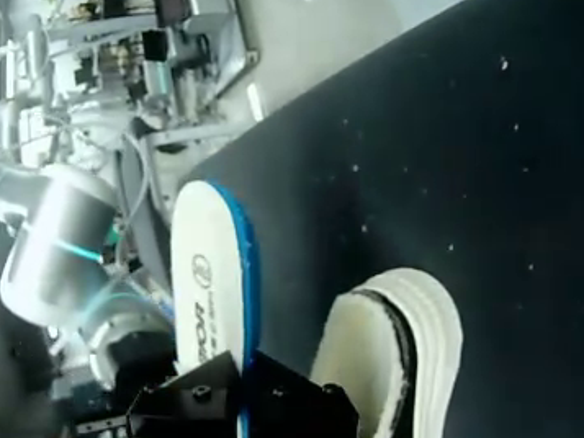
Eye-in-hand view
| distance the point at (427, 345) to the insole @ (200, 272) | 0.127m |
| the insole @ (200, 272) depth | 0.122m |
| the point at (110, 13) to the point at (352, 187) straight line | 2.227m |
| viewer distance to the point at (334, 324) | 0.200m |
